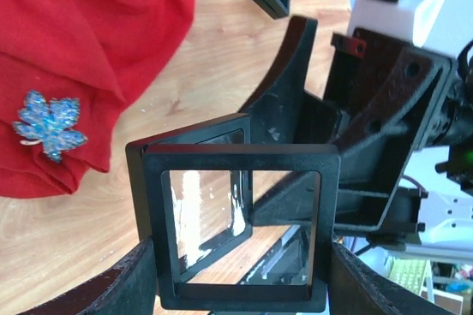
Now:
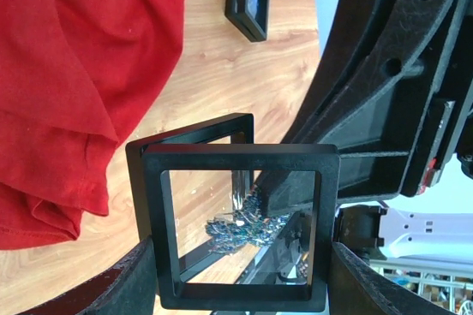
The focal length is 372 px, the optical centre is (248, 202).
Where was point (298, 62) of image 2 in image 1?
[328, 42]
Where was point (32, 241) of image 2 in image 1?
[38, 191]
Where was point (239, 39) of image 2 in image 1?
[260, 16]
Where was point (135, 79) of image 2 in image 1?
[147, 45]
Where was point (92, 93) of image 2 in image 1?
[98, 50]
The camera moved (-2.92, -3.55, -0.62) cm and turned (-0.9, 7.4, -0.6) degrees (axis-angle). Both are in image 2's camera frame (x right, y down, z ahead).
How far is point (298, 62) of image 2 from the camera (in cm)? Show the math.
Match in image 1: (328, 42)
Lens distortion: small
With the camera's turn undone = (328, 42) rotated by (0.9, -7.4, 0.6) degrees = (281, 39)
Parallax in y = 39 - 62 = -23 px
Pixels from centre = 39 - 202 = -163 px
Depth = (focal length · move down - pixels from centre · move ahead) / parallax = (372 · (-3.55) - (-163) · (-0.62)) / (-23) = (-1320.6 - 101.06) / (-23) = -1421.66 / (-23) = 61.8 cm
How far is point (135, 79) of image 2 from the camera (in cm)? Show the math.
Match in image 1: (147, 45)
Lens distortion: small
With the camera's turn undone = (147, 45) rotated by (0.9, -7.4, 0.6) degrees = (94, 29)
Parallax in y = 29 - 79 = -50 px
Pixels from centre = 29 - 202 = -173 px
Depth = (focal length · move down - pixels from centre · move ahead) / parallax = (372 · (-3.55) - (-173) · (-0.62)) / (-50) = (-1320.6 - 107.26) / (-50) = -1427.86 / (-50) = 28.6 cm
